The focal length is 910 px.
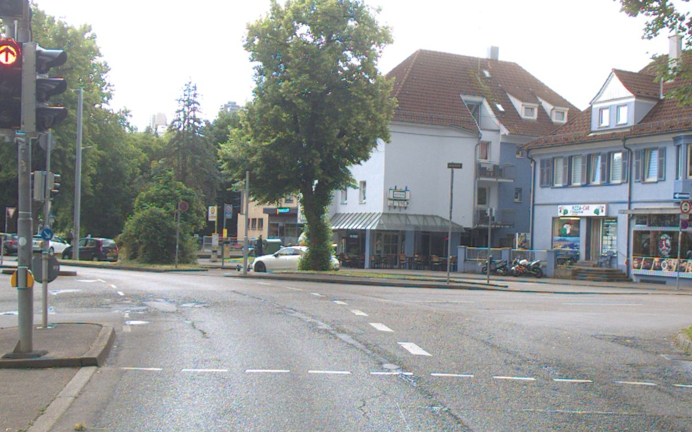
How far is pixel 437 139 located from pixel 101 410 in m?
51.4

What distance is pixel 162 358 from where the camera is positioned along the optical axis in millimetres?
11199

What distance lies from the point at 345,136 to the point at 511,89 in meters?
27.9

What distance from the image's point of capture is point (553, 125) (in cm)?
6297

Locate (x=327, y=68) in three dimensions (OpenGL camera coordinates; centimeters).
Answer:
(-69, 509, -3326)

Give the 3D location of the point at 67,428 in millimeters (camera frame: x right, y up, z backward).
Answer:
(-2101, -1532, -6948)

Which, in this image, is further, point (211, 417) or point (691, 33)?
point (691, 33)

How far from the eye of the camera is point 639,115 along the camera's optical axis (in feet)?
157

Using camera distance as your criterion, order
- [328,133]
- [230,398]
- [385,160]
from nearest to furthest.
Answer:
[230,398]
[328,133]
[385,160]

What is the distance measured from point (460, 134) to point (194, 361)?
1911 inches

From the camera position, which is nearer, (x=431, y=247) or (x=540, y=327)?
(x=540, y=327)

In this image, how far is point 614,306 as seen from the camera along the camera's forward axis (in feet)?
83.2

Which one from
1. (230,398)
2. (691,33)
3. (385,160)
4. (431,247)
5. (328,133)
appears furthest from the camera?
(431,247)

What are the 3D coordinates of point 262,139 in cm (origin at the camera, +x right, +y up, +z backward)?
(-319, 279, -3529)

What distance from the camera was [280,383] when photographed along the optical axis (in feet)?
30.8

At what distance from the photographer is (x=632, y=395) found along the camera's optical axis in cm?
925

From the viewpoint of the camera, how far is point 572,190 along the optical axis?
2030 inches

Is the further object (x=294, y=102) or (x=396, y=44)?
(x=396, y=44)

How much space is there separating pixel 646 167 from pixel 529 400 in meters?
40.4

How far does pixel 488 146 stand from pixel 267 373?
51985 mm

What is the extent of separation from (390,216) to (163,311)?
38684 millimetres

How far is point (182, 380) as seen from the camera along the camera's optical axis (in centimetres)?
946

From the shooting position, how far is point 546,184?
2111 inches
